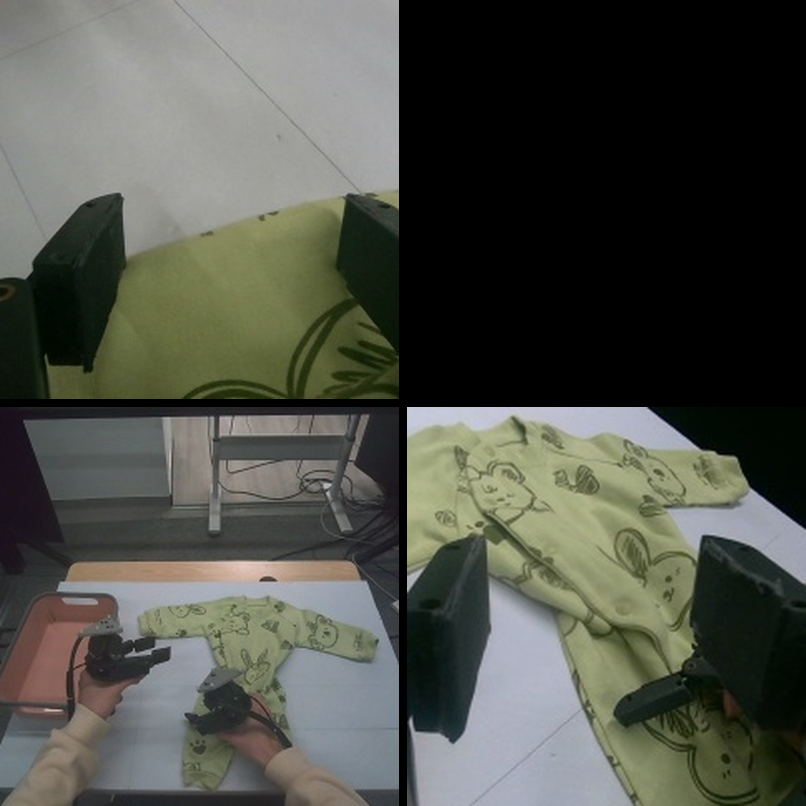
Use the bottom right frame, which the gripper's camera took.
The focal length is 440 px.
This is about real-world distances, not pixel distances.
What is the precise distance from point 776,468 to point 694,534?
1.374 feet

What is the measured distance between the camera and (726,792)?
237 mm

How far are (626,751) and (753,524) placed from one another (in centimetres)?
34.5

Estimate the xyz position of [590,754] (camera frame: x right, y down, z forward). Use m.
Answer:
(-0.009, 0.077, 0.224)

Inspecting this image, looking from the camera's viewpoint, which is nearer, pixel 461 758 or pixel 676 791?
pixel 461 758

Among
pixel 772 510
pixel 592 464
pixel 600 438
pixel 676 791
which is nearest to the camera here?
pixel 676 791

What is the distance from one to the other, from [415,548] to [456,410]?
0.639 feet

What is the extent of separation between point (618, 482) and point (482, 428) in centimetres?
13.5

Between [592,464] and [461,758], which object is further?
[592,464]

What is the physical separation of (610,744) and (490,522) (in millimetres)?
178

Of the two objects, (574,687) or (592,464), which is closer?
(574,687)

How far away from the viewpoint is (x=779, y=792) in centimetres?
20.8

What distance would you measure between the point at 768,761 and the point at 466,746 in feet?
0.48

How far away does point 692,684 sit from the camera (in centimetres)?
23.3

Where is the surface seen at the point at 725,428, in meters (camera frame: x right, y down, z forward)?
(0.200, -0.306, 0.770)

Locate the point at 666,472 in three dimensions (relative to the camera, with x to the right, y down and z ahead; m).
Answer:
(0.064, -0.145, 0.480)

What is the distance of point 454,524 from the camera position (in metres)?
0.29

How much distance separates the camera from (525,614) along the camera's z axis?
26.6 cm

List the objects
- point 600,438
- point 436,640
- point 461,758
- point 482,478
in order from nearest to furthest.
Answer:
point 436,640 → point 461,758 → point 482,478 → point 600,438

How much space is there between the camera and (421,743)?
188 mm

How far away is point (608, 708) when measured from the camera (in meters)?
0.24

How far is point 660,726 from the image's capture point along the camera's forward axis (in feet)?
0.82

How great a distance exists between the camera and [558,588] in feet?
0.95
